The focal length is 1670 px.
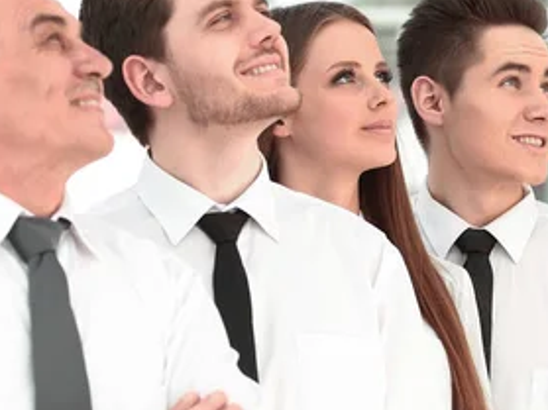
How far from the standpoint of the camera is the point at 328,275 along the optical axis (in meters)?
2.65

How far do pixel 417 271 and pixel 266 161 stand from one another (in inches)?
13.2

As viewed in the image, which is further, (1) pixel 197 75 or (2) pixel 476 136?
(2) pixel 476 136

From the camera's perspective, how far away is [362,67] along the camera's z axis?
122 inches

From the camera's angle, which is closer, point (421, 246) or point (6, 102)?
point (6, 102)

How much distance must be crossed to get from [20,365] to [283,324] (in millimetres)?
582

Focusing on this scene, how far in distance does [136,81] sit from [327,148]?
0.41 meters

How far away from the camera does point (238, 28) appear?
273 centimetres

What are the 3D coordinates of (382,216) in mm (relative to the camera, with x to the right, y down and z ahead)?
(197, 21, 3056)

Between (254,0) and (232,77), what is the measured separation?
0.16 meters

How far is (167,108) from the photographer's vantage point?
275cm

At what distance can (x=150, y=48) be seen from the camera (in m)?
2.79

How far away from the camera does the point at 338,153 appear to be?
3.02 meters

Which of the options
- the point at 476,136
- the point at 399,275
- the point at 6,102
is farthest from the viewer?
the point at 476,136

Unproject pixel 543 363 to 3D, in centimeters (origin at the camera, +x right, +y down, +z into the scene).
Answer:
(49, 29, 304)

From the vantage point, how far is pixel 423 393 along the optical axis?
8.72ft

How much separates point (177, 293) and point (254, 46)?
522 mm

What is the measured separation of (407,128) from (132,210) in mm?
2972

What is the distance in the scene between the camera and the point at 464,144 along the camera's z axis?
3.23m

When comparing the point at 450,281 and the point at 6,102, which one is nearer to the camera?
the point at 6,102

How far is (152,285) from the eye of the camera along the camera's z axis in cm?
232

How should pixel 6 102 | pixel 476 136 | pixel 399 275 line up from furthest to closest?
pixel 476 136 → pixel 399 275 → pixel 6 102

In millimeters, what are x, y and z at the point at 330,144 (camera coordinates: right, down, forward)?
(103, -110, 3024)
